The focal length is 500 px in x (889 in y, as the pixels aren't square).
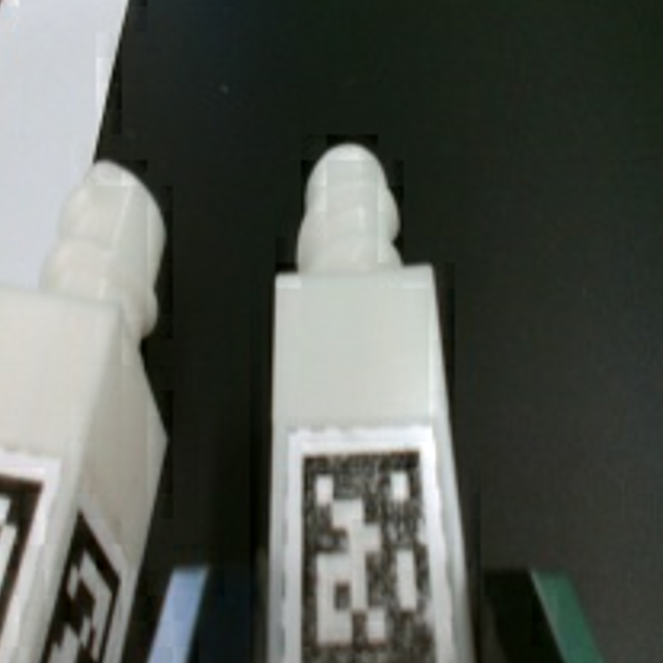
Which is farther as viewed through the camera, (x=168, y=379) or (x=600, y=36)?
(x=600, y=36)

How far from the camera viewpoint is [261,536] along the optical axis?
4.35 inches

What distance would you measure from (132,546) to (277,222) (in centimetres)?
6.2

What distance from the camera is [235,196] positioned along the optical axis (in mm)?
145

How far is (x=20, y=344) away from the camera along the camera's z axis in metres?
0.089

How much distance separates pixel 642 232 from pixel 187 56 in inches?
5.48

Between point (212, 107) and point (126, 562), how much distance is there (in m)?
0.087

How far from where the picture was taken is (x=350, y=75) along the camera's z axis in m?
0.162

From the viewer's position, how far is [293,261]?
0.449 feet

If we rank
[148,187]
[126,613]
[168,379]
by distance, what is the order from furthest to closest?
[148,187], [168,379], [126,613]

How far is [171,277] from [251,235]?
22 mm

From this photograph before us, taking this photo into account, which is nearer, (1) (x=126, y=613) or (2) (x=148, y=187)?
(1) (x=126, y=613)

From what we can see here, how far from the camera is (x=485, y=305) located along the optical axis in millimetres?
131

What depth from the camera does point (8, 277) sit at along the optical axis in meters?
0.136

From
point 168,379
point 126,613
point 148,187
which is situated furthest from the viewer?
point 148,187

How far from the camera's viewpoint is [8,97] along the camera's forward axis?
0.527ft

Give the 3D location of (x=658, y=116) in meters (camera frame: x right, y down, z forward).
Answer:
(0.098, -0.036, 0.153)

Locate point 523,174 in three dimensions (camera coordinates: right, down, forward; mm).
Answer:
(55, -25, 146)

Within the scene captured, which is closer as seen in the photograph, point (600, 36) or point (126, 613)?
point (126, 613)

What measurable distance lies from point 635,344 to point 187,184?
122mm

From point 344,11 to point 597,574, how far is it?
0.124 metres

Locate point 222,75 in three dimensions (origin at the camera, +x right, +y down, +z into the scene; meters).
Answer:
(-0.035, -0.046, 0.163)

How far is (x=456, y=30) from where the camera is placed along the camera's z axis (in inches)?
6.64
